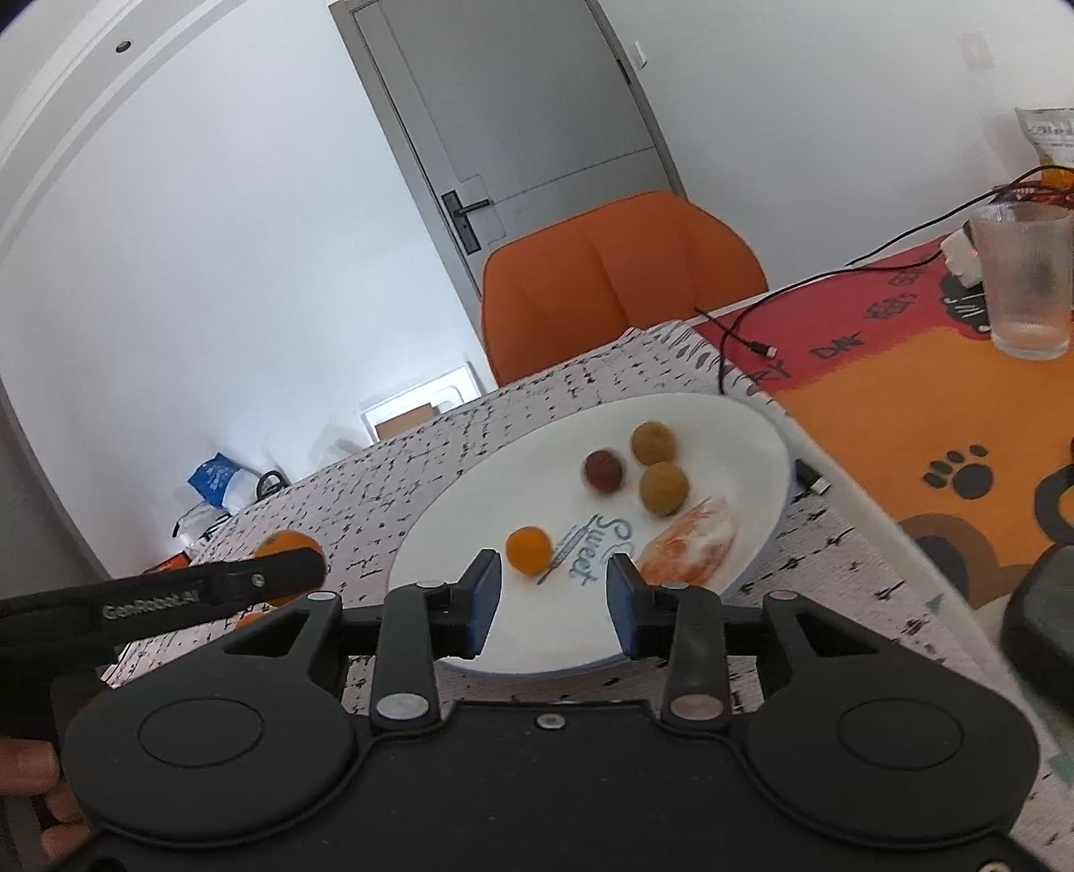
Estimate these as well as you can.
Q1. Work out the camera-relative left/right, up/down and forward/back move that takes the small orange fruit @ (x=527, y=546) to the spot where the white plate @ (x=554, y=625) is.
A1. 1.3 centimetres right, 3.1 centimetres down and 3.1 centimetres back

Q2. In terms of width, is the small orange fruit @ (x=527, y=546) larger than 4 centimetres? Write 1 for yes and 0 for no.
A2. 0

